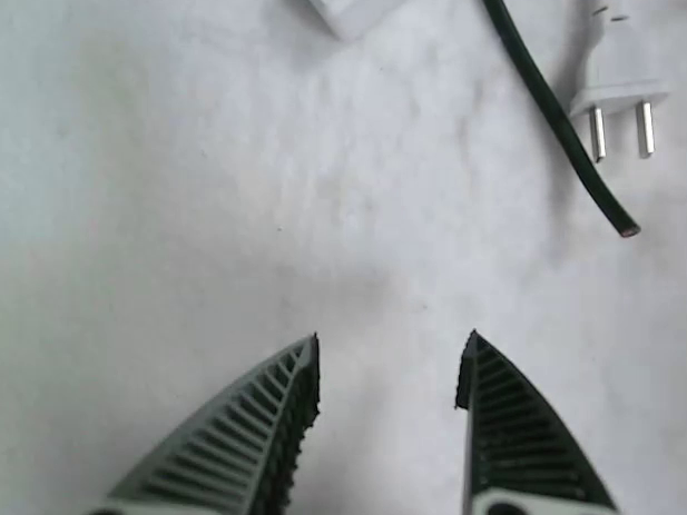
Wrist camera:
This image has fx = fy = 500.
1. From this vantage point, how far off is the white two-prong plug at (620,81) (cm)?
13.2 cm or so.
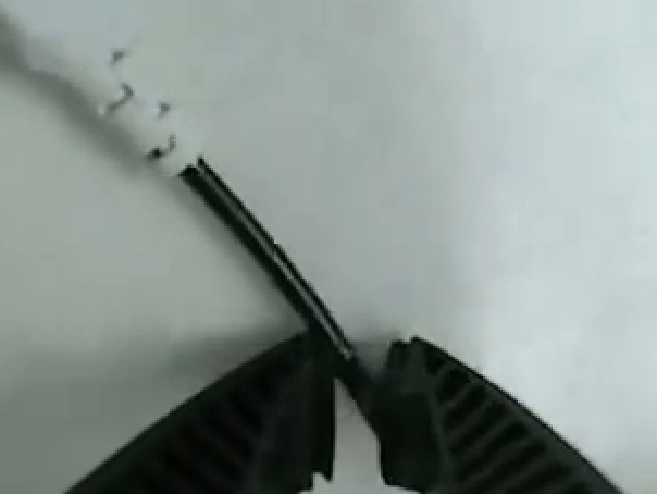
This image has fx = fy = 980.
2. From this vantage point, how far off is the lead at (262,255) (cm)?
12.3 cm or so.
